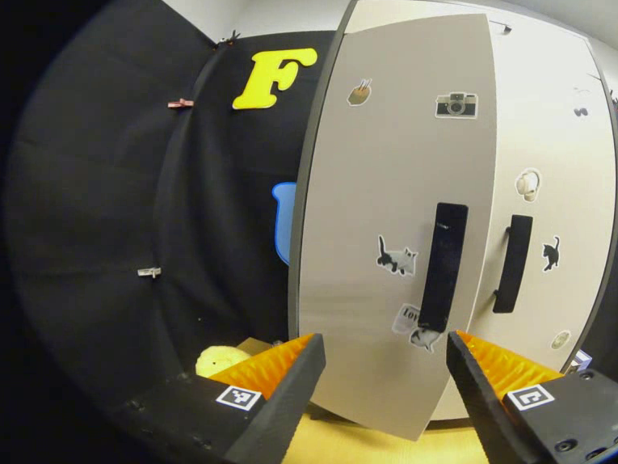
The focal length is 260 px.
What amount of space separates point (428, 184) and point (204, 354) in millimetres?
675

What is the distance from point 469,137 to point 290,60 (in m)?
0.879

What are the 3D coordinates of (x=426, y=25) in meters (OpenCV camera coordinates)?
(0.128, -0.316, 0.211)

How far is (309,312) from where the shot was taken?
0.378 m

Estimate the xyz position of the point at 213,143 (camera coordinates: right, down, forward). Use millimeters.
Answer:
(-365, -342, 843)

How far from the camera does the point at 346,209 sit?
317mm

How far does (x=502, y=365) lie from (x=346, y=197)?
0.270 meters

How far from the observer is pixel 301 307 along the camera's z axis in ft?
1.277

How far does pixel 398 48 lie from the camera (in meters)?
0.250

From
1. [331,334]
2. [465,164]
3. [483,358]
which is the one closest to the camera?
[483,358]

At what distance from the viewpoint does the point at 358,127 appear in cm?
30.2

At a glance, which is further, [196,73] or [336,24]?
[196,73]

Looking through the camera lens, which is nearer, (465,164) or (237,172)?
(465,164)

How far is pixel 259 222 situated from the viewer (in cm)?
81.0

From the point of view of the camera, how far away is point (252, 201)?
2.667ft

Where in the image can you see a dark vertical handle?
[442,264]

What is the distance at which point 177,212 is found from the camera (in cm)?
87.4

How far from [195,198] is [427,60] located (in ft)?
2.816
